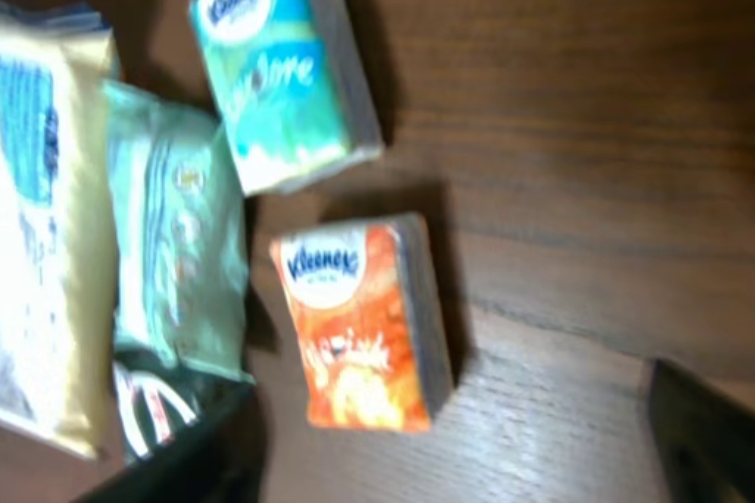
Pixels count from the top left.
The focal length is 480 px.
To push the packet at (352, 265) closer to the pale green pouch at (172, 174), which way in the camera image should the gripper shove it, right or left?
[A] left [B] right
[A]

If paper is unrolled rightward across the image from beyond both, which of the pale green pouch at (172, 174) or the packet at (352, 265) vanishes under it second?
[A] the pale green pouch [B] the packet
[B]

Starting at the middle of the photo, does the path to the snack bag at (44, 225) head towards or away from the left border?
[A] away from [B] towards
[B]

Suppose I mirror this picture across its vertical axis. Would the snack bag at (44, 225) then appear on the left or right?
[A] right [B] left
[A]

